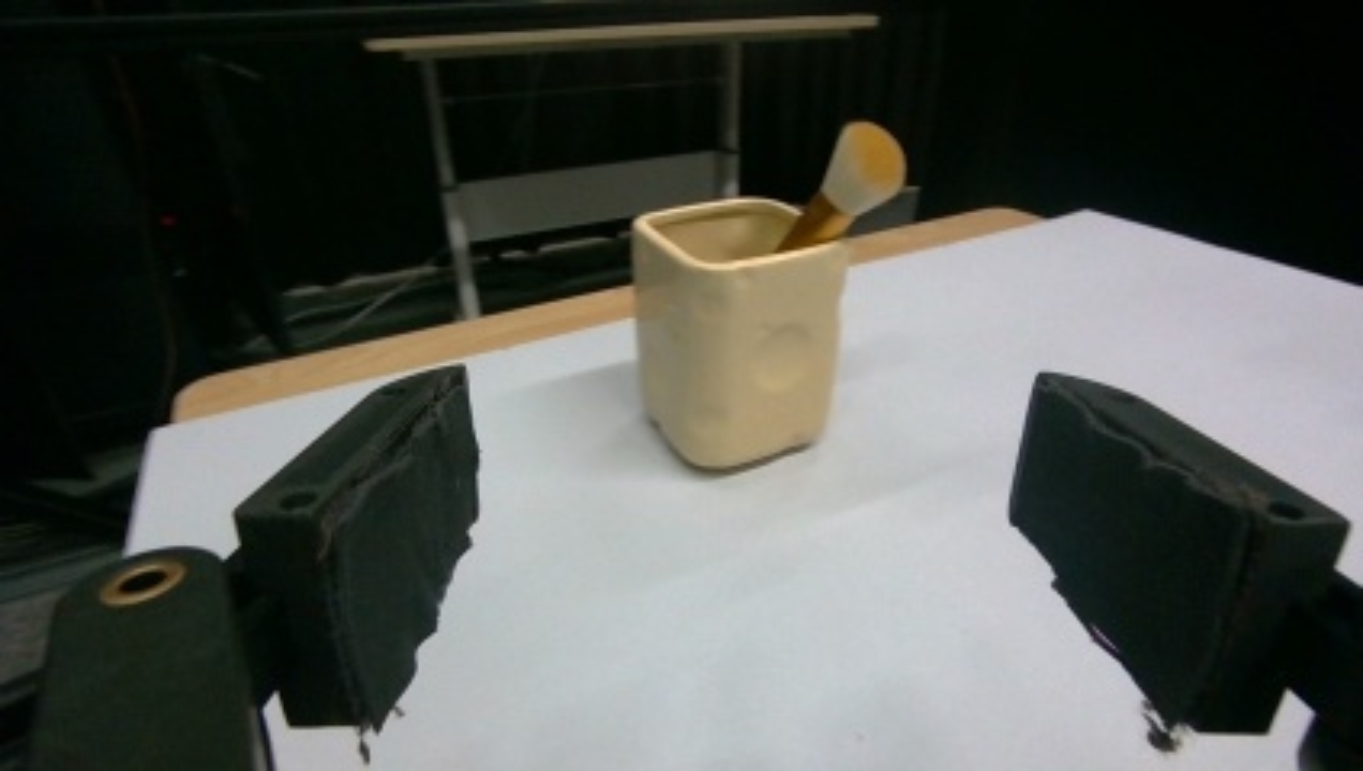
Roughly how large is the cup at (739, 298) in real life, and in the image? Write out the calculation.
Actual span ~ 13.6 cm
Edges: (739, 200), (739, 464)
Apparent span = 464 - 200 = 264 px
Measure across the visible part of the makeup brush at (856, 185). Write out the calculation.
Actual span ~ 5.0 cm
Edges: (828, 239), (886, 131)
Apparent span = sqrt((886 - 828)**2 + (239 - 131)**2) = 123 px
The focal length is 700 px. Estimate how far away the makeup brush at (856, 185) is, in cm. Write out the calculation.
Distance from the camera = focal length * actual span / apparent span = 700 * 5.0 / 123 = 28.5 cm
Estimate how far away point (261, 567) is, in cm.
6.5
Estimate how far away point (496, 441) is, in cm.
37.2
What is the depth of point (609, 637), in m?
0.26
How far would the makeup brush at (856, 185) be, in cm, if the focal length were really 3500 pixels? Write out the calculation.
Distance from the camera = focal length * actual span / apparent span = 3500 * 5.0 / 123 = 142.3 cm
